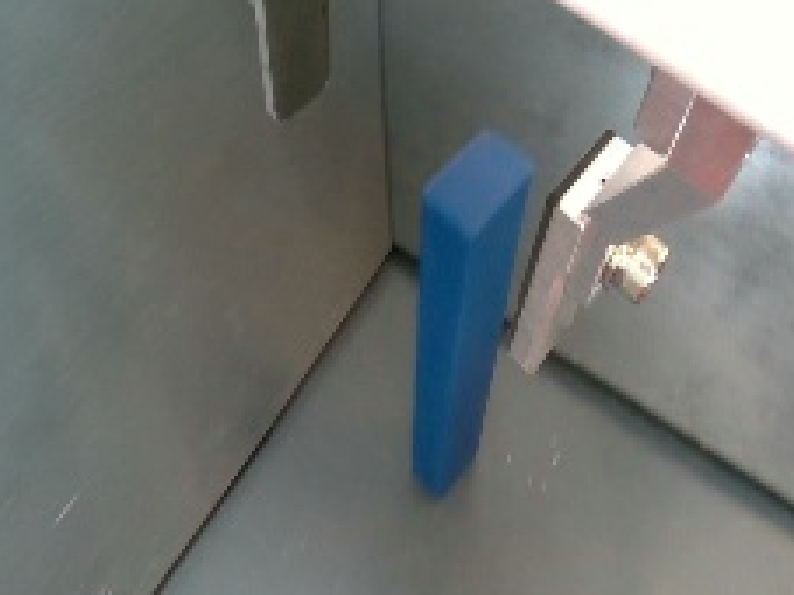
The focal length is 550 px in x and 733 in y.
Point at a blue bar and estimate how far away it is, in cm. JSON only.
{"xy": [473, 211], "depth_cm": 16.5}
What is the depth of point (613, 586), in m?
0.257
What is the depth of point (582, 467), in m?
0.285
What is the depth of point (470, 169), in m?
0.173
